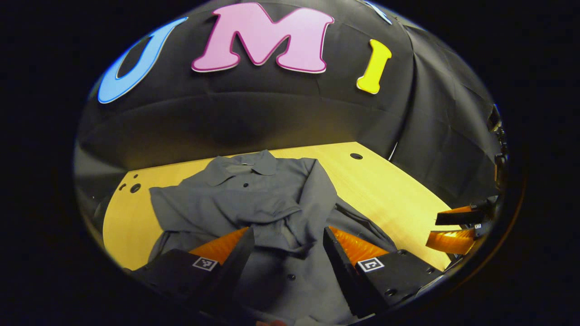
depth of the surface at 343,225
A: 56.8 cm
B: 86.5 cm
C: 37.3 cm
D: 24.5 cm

D: 24.5 cm

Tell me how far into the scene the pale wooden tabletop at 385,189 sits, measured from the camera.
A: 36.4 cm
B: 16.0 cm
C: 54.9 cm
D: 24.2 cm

A: 36.4 cm

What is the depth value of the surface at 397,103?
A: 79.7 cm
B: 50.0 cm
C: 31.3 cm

B: 50.0 cm

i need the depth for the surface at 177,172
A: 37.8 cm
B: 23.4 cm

A: 37.8 cm

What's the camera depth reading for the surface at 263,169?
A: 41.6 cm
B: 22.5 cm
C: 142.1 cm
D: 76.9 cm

A: 41.6 cm

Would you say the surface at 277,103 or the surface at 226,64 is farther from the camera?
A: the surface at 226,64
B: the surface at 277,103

B: the surface at 277,103

